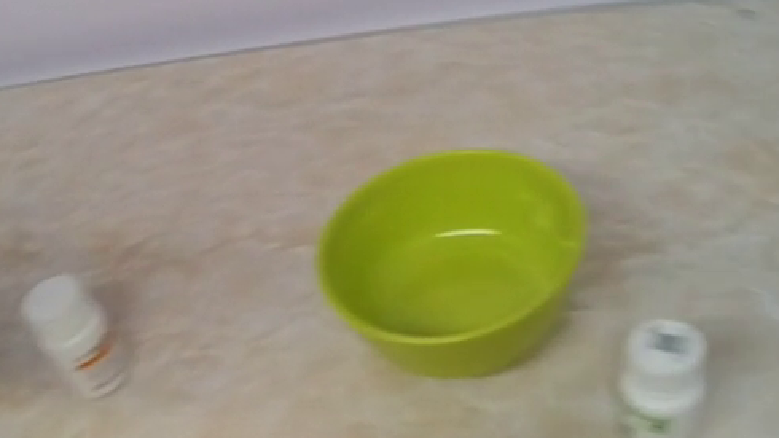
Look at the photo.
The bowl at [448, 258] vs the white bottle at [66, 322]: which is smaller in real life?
the white bottle
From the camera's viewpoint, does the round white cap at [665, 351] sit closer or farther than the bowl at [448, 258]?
closer
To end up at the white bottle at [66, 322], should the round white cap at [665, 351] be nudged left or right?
left
